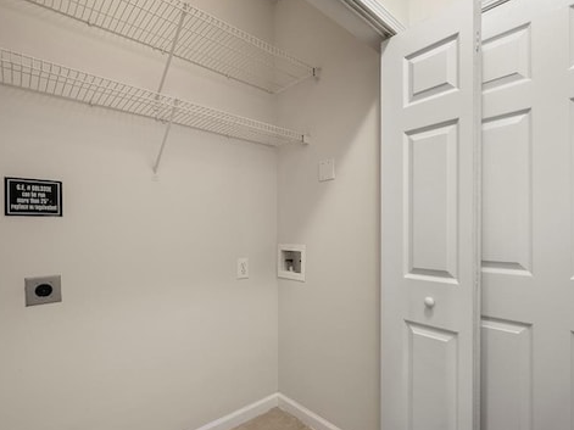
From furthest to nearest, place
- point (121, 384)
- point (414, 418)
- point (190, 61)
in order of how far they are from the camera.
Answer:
point (190, 61) → point (121, 384) → point (414, 418)

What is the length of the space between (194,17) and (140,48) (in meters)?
0.30

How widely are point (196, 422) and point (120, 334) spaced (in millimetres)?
674

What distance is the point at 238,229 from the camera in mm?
1908

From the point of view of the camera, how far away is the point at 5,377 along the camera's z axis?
1.22 m

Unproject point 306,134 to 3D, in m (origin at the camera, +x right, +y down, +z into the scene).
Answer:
(0.12, -0.47, 1.90)

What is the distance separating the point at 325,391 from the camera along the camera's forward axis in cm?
174

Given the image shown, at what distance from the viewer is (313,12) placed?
1888 mm

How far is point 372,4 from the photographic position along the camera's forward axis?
121cm

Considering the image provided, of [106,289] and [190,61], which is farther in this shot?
[190,61]

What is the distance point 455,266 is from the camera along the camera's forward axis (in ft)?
3.72

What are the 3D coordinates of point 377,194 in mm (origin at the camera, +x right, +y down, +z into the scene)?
(446, -98, 1541)

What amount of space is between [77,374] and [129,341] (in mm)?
226

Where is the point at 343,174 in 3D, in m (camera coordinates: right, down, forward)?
(0.31, -0.21, 1.70)

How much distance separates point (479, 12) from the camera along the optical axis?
116 centimetres

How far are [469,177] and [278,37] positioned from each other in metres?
1.59

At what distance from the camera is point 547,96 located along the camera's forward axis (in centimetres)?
104

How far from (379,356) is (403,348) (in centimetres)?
27

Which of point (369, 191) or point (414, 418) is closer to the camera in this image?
point (414, 418)

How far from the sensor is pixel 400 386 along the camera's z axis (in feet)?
4.20

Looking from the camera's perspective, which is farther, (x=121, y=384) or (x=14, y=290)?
(x=121, y=384)

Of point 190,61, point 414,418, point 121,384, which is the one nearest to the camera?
point 414,418

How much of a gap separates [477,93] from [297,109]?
3.45 feet
